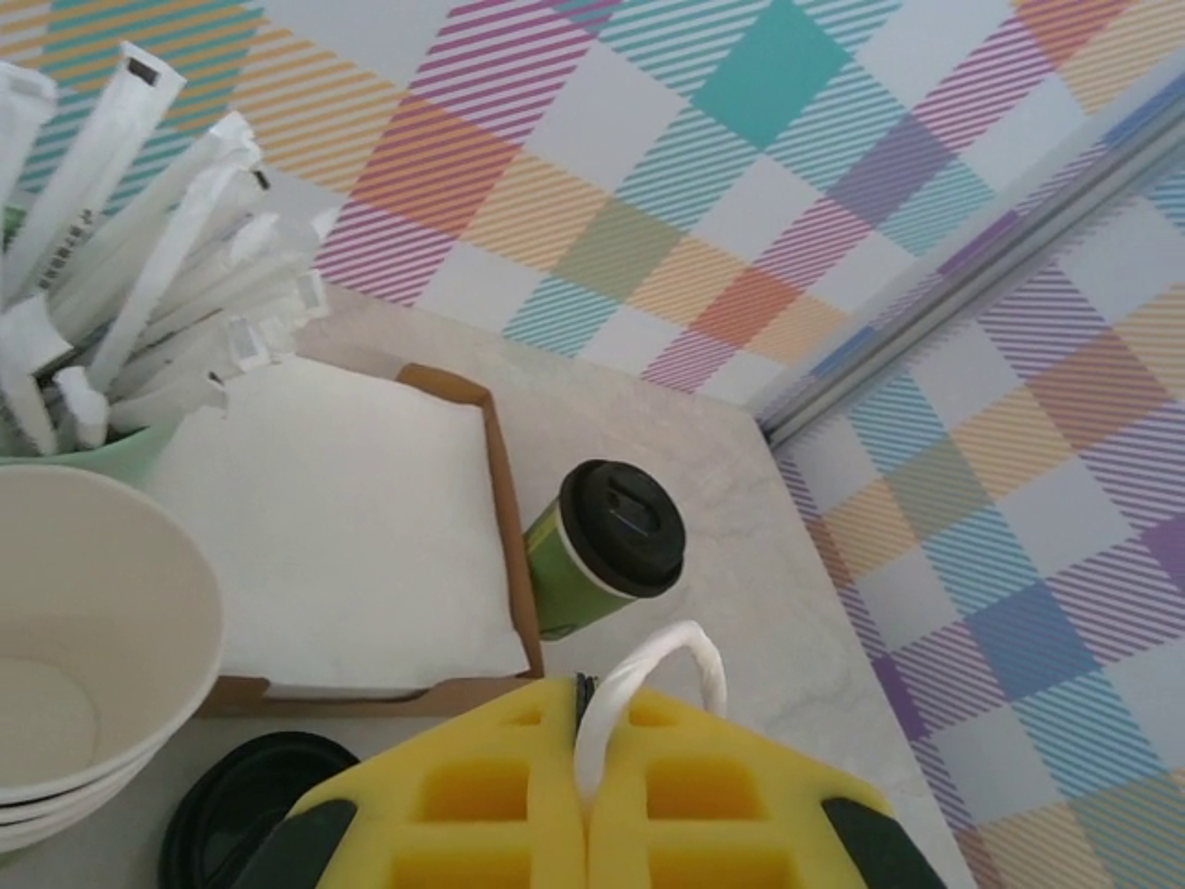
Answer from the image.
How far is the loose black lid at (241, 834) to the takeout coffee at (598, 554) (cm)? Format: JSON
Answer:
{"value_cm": 20.6}
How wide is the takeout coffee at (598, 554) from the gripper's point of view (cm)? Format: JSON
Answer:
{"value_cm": 9.6}
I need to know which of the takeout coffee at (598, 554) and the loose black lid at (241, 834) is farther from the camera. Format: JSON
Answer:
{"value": "takeout coffee"}
